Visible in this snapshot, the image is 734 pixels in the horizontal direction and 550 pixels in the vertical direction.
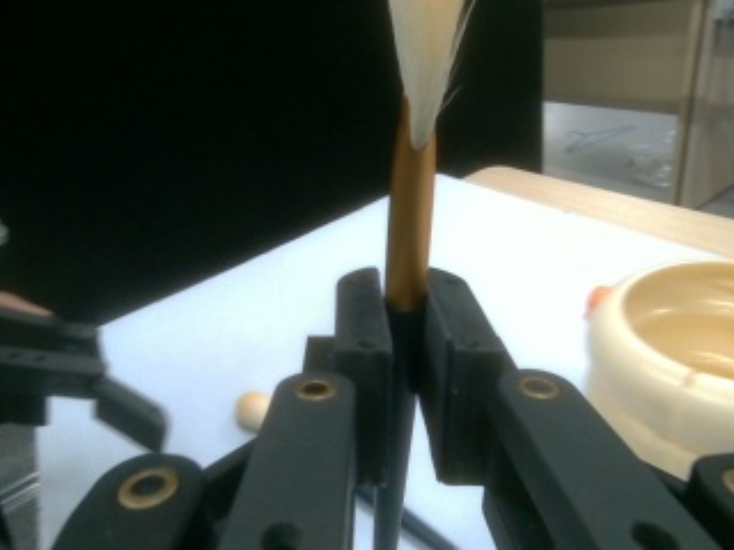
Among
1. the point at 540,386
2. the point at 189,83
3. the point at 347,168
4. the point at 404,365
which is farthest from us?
the point at 347,168

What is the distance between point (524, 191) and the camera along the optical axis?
0.60 metres

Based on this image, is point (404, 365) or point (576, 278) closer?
point (404, 365)

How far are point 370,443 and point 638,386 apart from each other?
0.505 ft

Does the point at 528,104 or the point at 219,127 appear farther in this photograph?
the point at 528,104

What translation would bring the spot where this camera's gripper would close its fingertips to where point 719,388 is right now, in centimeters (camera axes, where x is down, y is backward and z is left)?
(3.0, -5.9, -11.4)

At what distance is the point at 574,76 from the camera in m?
1.77

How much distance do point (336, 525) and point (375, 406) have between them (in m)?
0.03

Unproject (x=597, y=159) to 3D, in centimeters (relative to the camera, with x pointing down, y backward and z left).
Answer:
(-50.2, -218.7, -99.7)

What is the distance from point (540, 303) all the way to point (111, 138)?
0.52m

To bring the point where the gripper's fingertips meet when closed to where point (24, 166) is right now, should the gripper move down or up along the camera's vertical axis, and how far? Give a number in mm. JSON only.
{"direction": "up", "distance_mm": 131}

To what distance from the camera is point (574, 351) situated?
0.34 meters

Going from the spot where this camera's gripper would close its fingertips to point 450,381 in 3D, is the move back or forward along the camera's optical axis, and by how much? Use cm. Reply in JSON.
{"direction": "back", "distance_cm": 3.6}

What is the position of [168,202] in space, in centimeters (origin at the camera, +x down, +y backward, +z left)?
(-9.5, -64.5, 26.1)

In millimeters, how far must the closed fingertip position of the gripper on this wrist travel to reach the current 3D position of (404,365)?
19

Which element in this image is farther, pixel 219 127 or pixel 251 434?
pixel 219 127

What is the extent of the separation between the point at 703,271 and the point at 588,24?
174.0 centimetres

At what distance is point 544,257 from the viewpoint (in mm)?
436

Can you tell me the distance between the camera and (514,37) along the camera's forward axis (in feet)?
3.79

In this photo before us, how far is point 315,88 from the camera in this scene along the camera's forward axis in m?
0.71

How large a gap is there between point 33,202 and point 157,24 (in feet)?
0.82

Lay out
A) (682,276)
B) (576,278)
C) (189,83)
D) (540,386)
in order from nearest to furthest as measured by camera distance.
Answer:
1. (540,386)
2. (682,276)
3. (576,278)
4. (189,83)

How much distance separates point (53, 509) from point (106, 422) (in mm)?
141

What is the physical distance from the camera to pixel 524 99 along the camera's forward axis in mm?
1238

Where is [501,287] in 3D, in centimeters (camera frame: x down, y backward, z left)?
(1.0, -41.0, -10.9)

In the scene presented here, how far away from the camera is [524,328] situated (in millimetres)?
363

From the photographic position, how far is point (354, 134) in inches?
30.29
